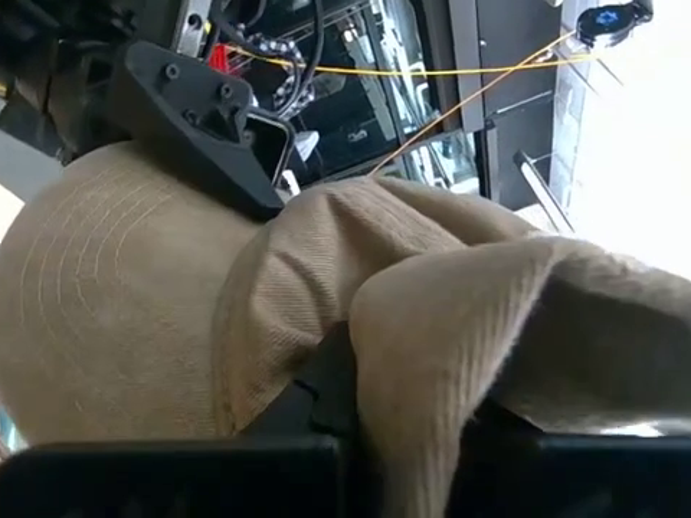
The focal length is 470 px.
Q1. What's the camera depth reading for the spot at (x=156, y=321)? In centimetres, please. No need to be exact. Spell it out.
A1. Eleven centimetres

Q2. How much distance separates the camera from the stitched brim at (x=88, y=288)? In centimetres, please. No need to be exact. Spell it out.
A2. Eleven centimetres

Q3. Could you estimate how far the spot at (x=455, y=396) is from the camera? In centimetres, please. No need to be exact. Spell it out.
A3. Six centimetres

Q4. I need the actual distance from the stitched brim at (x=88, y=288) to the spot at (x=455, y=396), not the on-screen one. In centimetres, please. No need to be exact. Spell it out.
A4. Nine centimetres

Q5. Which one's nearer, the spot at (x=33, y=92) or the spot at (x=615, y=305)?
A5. The spot at (x=615, y=305)

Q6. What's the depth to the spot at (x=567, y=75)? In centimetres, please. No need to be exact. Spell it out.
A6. Three hundred fifty-eight centimetres

